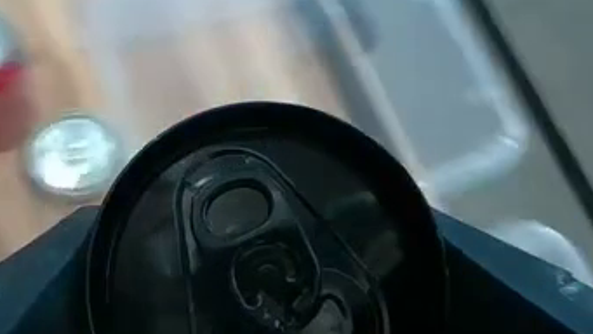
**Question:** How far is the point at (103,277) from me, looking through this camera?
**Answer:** 8.9 cm

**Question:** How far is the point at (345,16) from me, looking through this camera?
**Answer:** 47.9 cm

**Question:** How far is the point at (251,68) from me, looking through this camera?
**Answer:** 52.6 cm

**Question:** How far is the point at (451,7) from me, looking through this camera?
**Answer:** 44.3 cm

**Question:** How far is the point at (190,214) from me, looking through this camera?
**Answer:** 9.4 cm

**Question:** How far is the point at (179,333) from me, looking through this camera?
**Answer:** 9.0 cm

